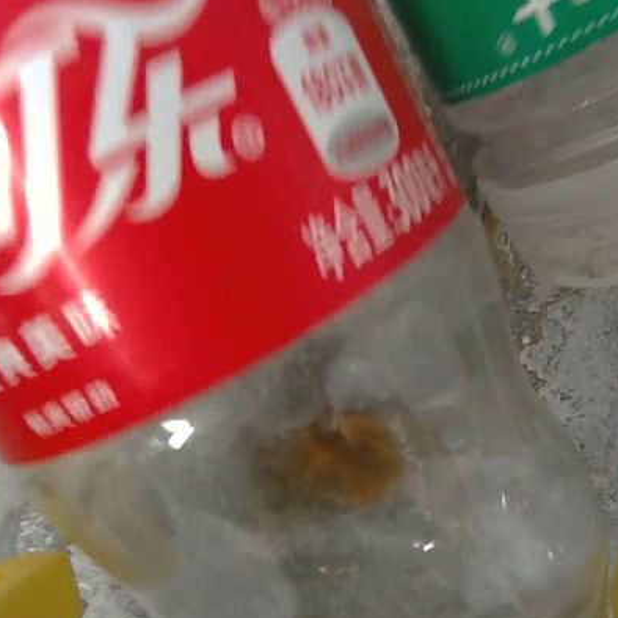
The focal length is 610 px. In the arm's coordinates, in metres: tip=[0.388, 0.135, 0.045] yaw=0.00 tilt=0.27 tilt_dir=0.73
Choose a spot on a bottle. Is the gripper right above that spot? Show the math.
Bottle: pixel (353, 428)
Where the gripper would land: (312, 486)
Gap right in the image: about 0.008 m
Gap up in the image: about 0.011 m
Image right, in the arm's axes = (cos(yaw), sin(yaw)) = (cos(0.00), sin(0.00)) = (1.000, 0.000)
Image up, in the arm's axes = (-sin(yaw), cos(yaw)) = (0.000, 1.000)
Move = gap right * image right + gap up * image up = 0.008 * (1.000, 0.000) + 0.011 * (0.000, 1.000) = (0.008, 0.011) m
Target = tip + move = (0.388, 0.135) + (0.008, 0.011) = (0.396, 0.146) m
Distance to move = sqrt(0.008^2 + 0.011^2) = 0.014 m
Lined up (within 0.02 m)? 0.014 < 0.02, so yes
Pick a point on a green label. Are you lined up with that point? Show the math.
Green label: pixel (485, 24)
Where the gripper would land: (312, 486)
Gap right in the image: about 0.013 m
Gap up in the image: about 0.074 m
Image right, in the arm's axes = (cos(yaw), sin(yaw)) = (cos(0.00), sin(0.00)) = (1.000, 0.000)
Image up, in the arm's axes = (-sin(yaw), cos(yaw)) = (0.000, 1.000)
Move = gap right * image right + gap up * image up = 0.013 * (1.000, 0.000) + 0.074 * (0.000, 1.000) = (0.013, 0.074) m
Target = tip + move = (0.388, 0.135) + (0.013, 0.074) = (0.401, 0.209) m
Distance to move = sqrt(0.013^2 + 0.074^2) = 0.075 m
Lined up (within 0.02 m)? 0.075 >= 0.02, so no
